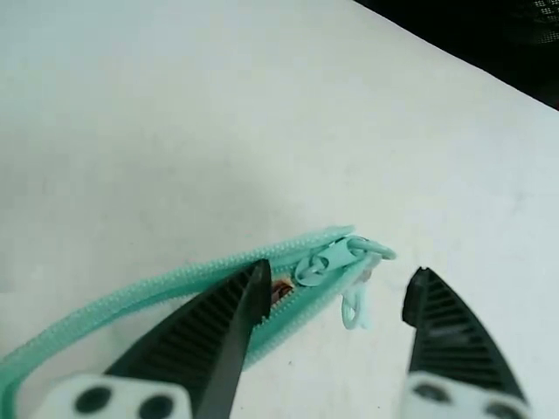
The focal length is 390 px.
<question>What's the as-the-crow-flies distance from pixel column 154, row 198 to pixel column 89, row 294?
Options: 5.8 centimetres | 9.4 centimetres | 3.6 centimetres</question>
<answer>9.4 centimetres</answer>
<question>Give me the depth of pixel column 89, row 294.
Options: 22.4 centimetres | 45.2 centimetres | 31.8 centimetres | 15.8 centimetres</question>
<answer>31.8 centimetres</answer>
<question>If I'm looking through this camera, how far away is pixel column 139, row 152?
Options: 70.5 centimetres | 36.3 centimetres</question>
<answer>36.3 centimetres</answer>
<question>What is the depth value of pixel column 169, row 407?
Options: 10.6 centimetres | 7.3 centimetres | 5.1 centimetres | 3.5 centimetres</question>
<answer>7.3 centimetres</answer>
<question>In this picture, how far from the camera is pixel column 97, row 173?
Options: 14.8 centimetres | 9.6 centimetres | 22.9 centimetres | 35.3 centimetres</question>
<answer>35.3 centimetres</answer>
